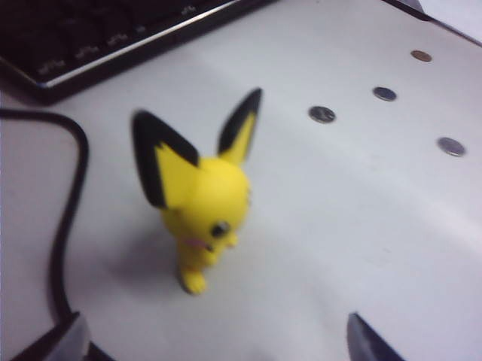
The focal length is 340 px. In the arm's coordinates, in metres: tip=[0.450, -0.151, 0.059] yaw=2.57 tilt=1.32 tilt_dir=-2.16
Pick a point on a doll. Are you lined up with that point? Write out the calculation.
Doll: at (202, 204)
Where the gripper would land if it went straight down: (211, 359)
Error right in the picture ≈ -0.006 m
Error up in the picture ≈ 0.027 m
Picture right, in the arm's axes = (cos(yaw), sin(yaw)) = (cos(2.57), sin(2.57)) = (-0.841, 0.541)
Picture up, in the arm's axes = (-sin(yaw), cos(yaw)) = (-0.541, -0.841)
Move = error right × picture right + error up × picture up = -0.006 × (-0.841, 0.541) + 0.027 × (-0.541, -0.841) = (-0.010, -0.026) m
New position = tip + move = (0.450, -0.151) + (-0.010, -0.026) = (0.440, -0.177) m
Length of the move = √((-0.010)² + (-0.026)²) = 0.028 m
Lined up (within 0.02 m)? 0.028 ≥ 0.02, so no
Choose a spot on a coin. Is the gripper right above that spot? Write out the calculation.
Coin: at (421, 56)
Where the gripper would land if it went straight down: (211, 359)
Error right in the picture ≈ 0.178 m
Error up in the picture ≈ 0.283 m
Picture right, in the arm's axes = (cos(yaw), sin(yaw)) = (cos(2.57), sin(2.57)) = (-0.841, 0.541)
Picture up, in the arm's axes = (-sin(yaw), cos(yaw)) = (-0.541, -0.841)
Move = error right × picture right + error up × picture up = 0.178 × (-0.841, 0.541) + 0.283 × (-0.541, -0.841) = (-0.303, -0.142) m
New position = tip + move = (0.450, -0.151) + (-0.303, -0.142) = (0.147, -0.293) m
Length of the move = √((-0.303)² + (-0.142)²) = 0.335 m
Lined up (within 0.02 m)? 0.335 ≥ 0.02, so no
